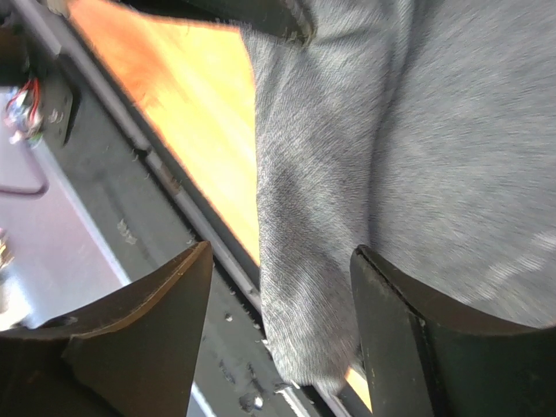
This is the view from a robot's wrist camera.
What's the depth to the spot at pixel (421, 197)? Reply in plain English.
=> Maybe 17.4 centimetres.
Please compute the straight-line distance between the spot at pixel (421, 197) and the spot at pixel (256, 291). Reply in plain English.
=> About 14.3 centimetres.
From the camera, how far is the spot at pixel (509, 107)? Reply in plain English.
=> Around 14.4 centimetres.
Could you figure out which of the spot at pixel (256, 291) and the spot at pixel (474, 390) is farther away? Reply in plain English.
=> It would be the spot at pixel (256, 291).
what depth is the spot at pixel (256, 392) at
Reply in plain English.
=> About 28.5 centimetres.
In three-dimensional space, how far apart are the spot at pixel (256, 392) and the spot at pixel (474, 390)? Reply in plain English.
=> Straight line: 25.9 centimetres.
